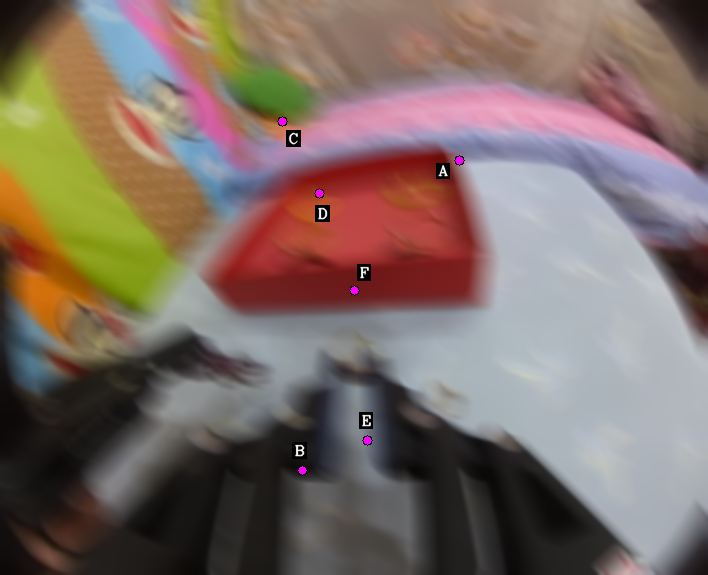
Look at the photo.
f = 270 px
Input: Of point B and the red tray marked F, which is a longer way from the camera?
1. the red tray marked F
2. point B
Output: 1
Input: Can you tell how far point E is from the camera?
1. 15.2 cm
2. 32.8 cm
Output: 1
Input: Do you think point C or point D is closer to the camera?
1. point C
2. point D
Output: 2
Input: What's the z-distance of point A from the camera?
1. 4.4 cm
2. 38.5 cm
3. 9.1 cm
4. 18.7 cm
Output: 2
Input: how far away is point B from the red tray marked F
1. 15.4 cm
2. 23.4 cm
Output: 1
